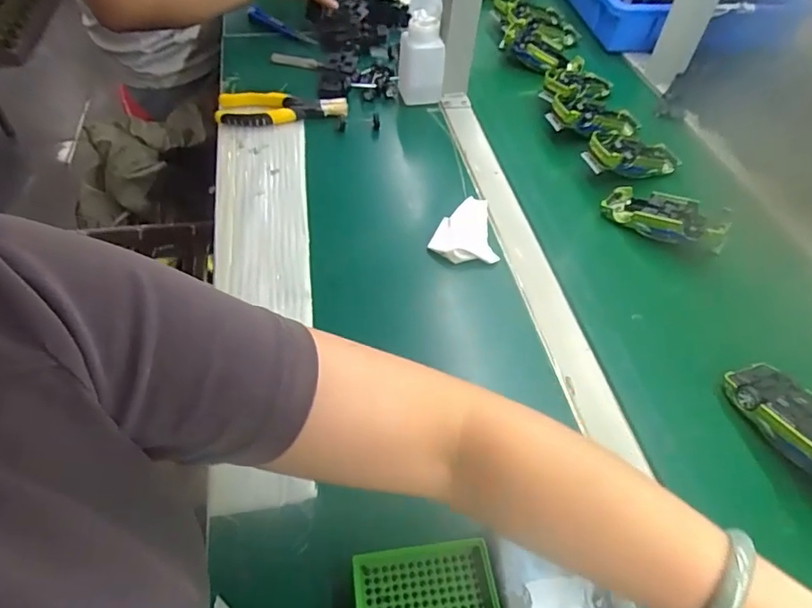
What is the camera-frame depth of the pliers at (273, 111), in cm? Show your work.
Edges: (216, 111), (348, 111)
Physical span parallel to the image plane ≈ 17.6 cm
Span in pixels = 348 - 216 = 132 px
Focal length ≈ 530 px
Distance = focal length × physical span / span in pixels = 530 × 17.6 / 132 = 70.7 cm
